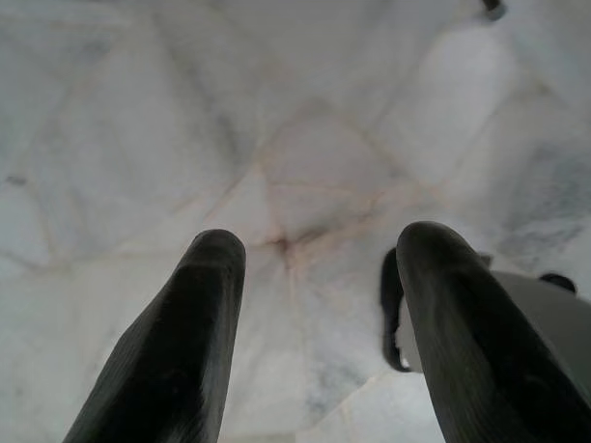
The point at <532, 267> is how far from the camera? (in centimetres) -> roughly 61.1 centimetres
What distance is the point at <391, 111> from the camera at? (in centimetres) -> roughly 62.7 centimetres
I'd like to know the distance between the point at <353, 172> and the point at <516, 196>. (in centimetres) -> roughly 25.8 centimetres
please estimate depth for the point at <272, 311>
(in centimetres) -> roughly 63.8 centimetres
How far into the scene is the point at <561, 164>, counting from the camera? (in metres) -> roughly 0.609 metres
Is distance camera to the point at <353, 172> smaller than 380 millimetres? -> no
